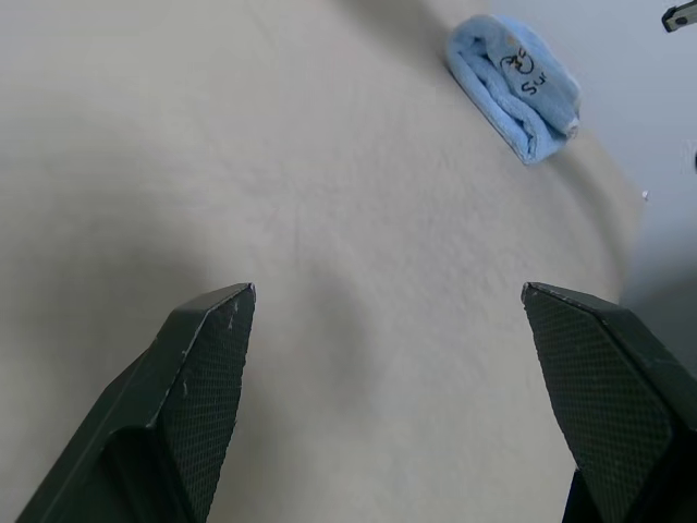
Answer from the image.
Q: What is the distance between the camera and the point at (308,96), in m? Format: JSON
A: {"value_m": 0.241}
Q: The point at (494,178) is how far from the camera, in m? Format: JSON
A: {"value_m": 0.325}
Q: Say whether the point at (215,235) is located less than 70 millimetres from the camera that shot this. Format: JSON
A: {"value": false}
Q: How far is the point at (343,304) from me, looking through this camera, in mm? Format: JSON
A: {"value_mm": 169}
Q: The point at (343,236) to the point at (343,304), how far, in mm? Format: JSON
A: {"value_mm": 35}
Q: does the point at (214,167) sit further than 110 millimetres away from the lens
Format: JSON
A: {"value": true}
